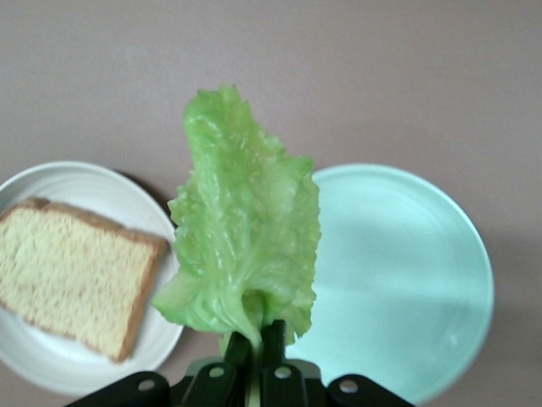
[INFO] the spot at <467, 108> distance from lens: 30.8 cm
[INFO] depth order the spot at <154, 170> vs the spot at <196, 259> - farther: the spot at <154, 170>
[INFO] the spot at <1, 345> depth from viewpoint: 35.1 cm
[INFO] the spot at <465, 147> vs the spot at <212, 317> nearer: the spot at <212, 317>
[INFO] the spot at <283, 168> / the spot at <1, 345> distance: 33.6 cm
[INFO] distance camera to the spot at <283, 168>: 15.5 cm
